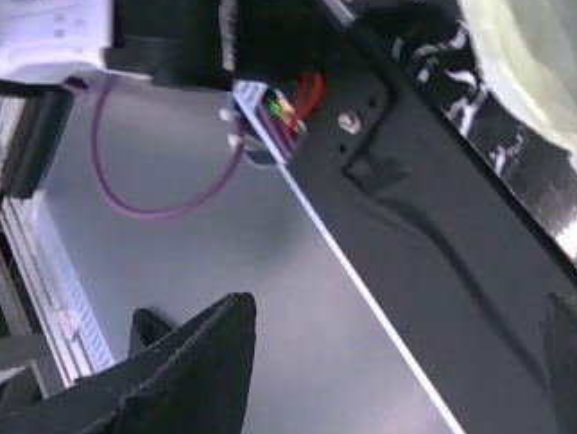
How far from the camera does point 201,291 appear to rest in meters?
0.633

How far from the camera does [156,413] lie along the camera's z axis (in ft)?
0.309

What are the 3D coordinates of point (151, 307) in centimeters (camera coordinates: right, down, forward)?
(-12.8, 8.7, 70.2)

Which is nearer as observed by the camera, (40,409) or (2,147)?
(40,409)

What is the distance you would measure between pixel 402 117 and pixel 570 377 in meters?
0.344

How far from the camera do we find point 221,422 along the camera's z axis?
4.94 inches

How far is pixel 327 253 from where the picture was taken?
0.506 meters

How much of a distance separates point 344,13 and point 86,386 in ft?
1.388

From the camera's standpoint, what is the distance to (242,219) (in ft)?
1.909

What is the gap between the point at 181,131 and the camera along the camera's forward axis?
64.7 cm

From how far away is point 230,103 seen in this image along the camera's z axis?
1.931ft

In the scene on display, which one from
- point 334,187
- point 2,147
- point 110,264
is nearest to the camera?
point 334,187

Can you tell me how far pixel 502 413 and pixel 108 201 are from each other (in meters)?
0.498

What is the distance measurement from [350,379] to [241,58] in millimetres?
229

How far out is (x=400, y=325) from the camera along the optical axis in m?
0.453

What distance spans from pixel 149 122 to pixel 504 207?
0.402 meters

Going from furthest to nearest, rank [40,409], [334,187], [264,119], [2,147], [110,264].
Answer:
1. [2,147]
2. [110,264]
3. [264,119]
4. [334,187]
5. [40,409]

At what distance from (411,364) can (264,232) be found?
17.0cm

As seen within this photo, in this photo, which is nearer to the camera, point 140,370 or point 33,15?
point 140,370

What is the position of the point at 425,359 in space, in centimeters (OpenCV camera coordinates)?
(8.7, 9.0, 43.8)

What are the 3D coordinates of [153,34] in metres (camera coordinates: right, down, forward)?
(-0.073, -0.100, 0.402)

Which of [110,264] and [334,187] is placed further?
[110,264]

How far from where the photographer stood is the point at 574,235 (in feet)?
1.173
